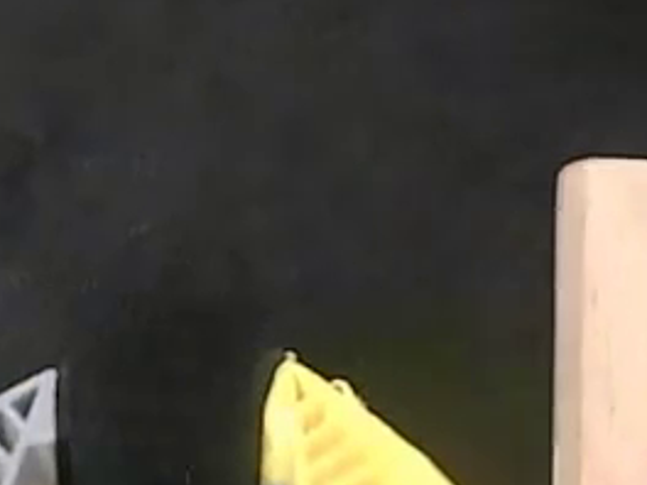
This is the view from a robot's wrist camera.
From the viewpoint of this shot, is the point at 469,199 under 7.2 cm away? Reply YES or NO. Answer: NO
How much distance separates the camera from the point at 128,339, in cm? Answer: 14.3 cm
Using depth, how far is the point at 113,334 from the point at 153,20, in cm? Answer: 4.2 cm
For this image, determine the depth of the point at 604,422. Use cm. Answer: 14.5 cm
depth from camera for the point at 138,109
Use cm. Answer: 14.7 cm
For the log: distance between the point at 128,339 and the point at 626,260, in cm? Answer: 6.3 cm
